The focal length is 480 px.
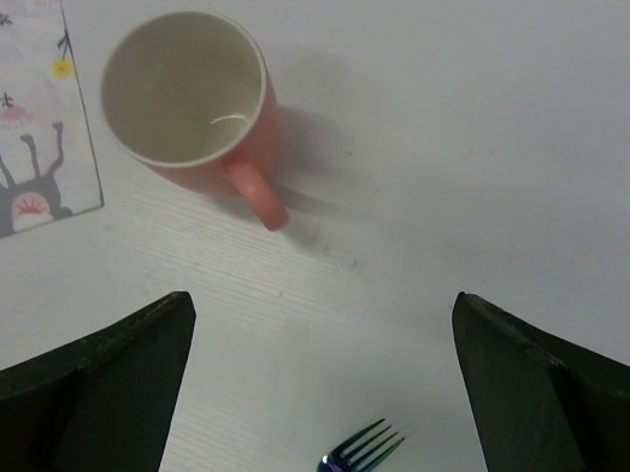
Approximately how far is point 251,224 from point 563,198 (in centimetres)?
20.3

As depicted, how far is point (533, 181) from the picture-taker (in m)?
0.305

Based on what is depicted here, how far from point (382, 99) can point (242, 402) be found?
0.715 ft

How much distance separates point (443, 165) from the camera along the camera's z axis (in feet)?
1.019

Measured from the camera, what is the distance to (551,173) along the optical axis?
0.305 meters

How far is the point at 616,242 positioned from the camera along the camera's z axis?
11.61 inches

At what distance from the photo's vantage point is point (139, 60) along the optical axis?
23.6cm

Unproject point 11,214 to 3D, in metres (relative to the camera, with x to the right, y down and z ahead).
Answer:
(-0.210, -0.015, 0.326)

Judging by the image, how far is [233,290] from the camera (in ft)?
1.008

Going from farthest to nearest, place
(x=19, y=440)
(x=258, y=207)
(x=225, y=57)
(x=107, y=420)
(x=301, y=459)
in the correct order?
(x=301, y=459), (x=225, y=57), (x=258, y=207), (x=107, y=420), (x=19, y=440)

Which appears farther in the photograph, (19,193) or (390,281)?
(19,193)

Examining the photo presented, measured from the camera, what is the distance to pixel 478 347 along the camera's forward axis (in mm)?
122

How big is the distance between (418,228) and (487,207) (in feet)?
0.152

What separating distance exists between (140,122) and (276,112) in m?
0.071

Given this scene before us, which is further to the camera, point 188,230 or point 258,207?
point 188,230

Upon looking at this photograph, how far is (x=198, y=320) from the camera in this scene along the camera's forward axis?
12.05 inches

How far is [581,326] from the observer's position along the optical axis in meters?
0.288

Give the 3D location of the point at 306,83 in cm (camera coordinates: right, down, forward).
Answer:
(-0.6, -10.5, 32.6)

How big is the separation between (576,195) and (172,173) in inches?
9.74

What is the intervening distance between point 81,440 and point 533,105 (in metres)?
0.321

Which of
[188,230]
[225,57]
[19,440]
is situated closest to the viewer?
[19,440]

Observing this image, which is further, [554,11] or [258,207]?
[554,11]

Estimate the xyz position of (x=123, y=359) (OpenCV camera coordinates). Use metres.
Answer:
(-0.040, 0.026, 0.099)
